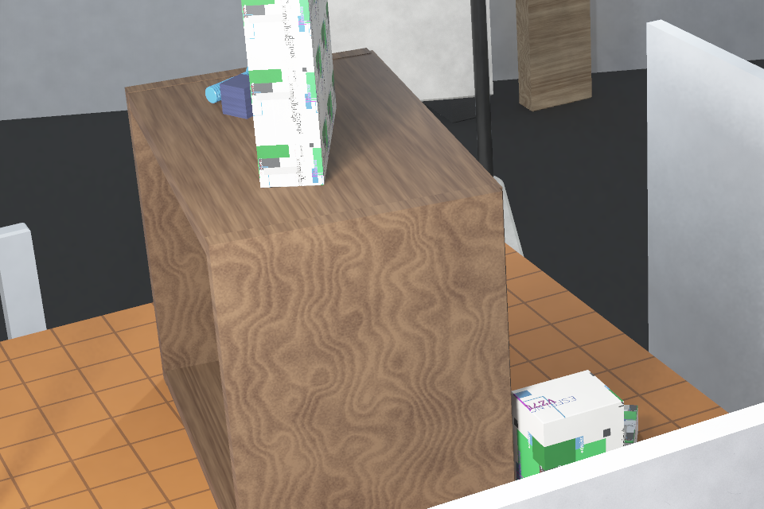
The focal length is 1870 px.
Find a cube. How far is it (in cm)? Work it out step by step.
Pixel: (236, 96)
Endpoints: (233, 77), (238, 116)
Apparent span = √((238 − 233)² + (116 − 77)²) = 39 px
Real span ≈ 3.6 cm
Depth = focal length × real span ÷ apparent span = 1870 × 3.6 ÷ 39 = 172.6 cm
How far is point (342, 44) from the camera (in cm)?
336.0
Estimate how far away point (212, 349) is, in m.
1.873
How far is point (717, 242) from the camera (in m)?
2.172
